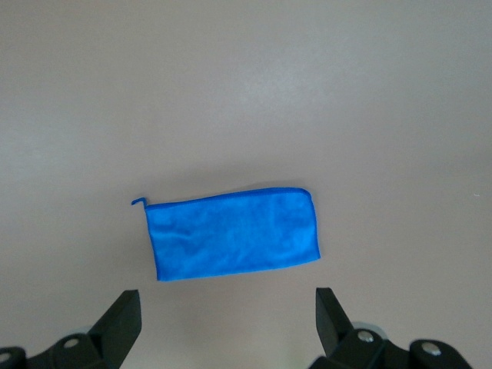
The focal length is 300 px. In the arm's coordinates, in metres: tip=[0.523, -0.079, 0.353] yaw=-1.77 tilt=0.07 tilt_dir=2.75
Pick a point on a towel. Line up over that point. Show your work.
Towel: at (233, 233)
Going straight down, the gripper lands at: (242, 183)
Offset right in the image ≈ -0.017 m
Offset up in the image ≈ -0.088 m
Image right, in the arm's axes = (cos(yaw), sin(yaw)) = (cos(-1.77), sin(-1.77)) = (-0.198, -0.980)
Image up, in the arm's axes = (-sin(yaw), cos(yaw)) = (0.980, -0.198)
Move = offset right · image right + offset up · image up = -0.017 · (-0.198, -0.980) + (-0.088) · (0.980, -0.198) = (-0.083, 0.034) m
New position = tip + move = (0.523, -0.079) + (-0.083, 0.034) = (0.440, -0.045) m
Distance to move = √((-0.083)² + 0.034²) = 0.090 m
Lined up before moving (within 0.02 m)? 0.090 ≥ 0.02, so no
